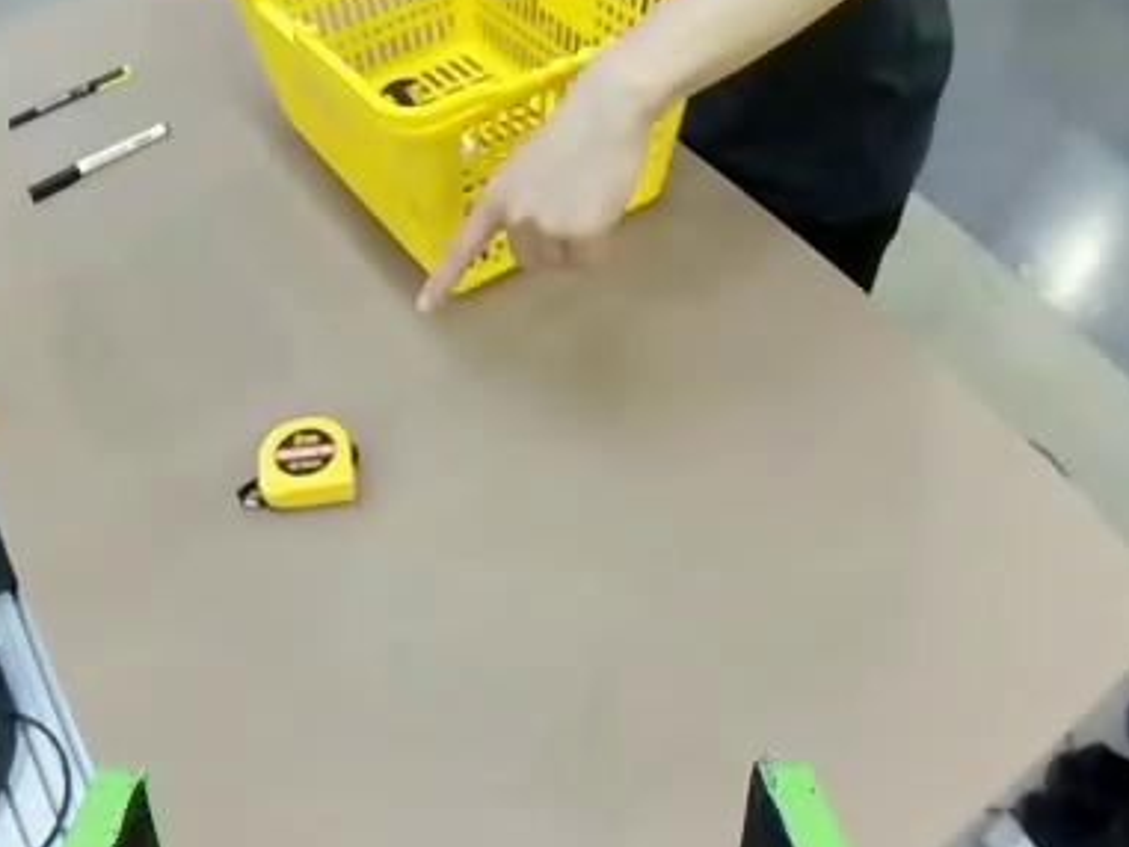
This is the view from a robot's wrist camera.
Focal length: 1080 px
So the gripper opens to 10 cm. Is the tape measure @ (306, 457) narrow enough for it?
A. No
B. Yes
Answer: B.
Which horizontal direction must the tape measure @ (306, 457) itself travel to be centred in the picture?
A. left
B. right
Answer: B.
